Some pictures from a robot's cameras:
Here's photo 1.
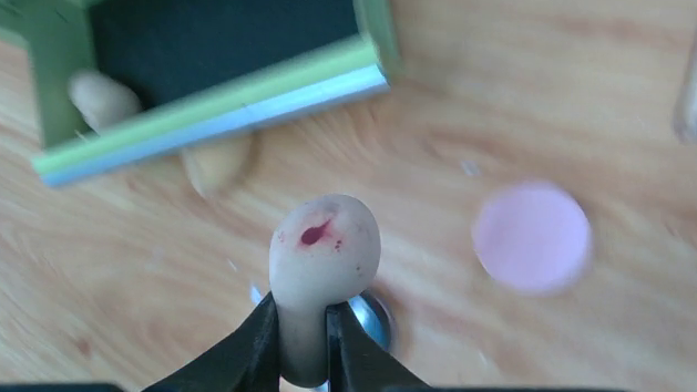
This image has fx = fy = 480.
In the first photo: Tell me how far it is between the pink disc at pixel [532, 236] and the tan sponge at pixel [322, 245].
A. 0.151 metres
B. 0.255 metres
A. 0.151 metres
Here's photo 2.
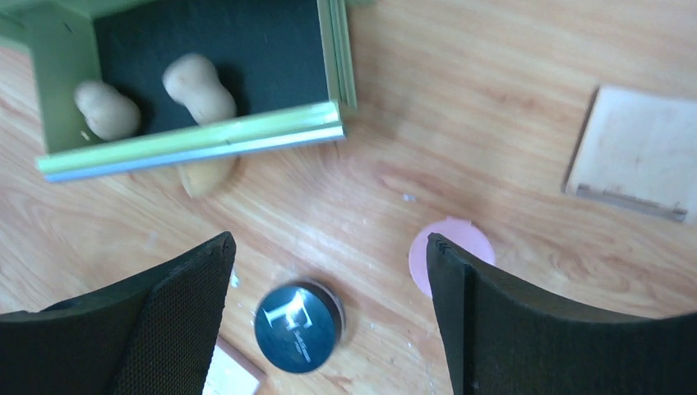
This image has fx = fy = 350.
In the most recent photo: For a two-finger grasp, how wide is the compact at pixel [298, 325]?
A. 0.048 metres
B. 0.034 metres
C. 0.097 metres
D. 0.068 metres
D. 0.068 metres
